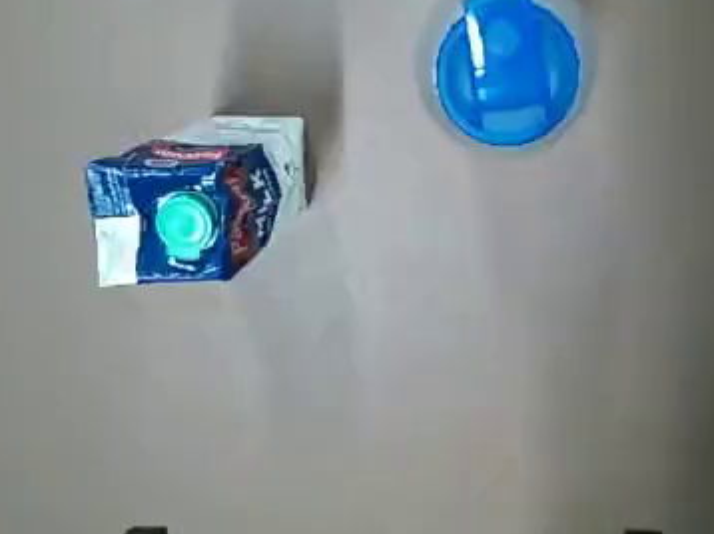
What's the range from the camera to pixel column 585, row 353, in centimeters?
around 61.9 cm

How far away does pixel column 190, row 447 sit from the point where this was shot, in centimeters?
around 70.7 cm

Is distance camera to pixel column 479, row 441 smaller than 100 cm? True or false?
true

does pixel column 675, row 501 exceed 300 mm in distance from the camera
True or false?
true

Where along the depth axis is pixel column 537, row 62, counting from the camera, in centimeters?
around 31.6 cm

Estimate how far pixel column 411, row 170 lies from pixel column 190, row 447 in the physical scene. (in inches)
around 12.7 in

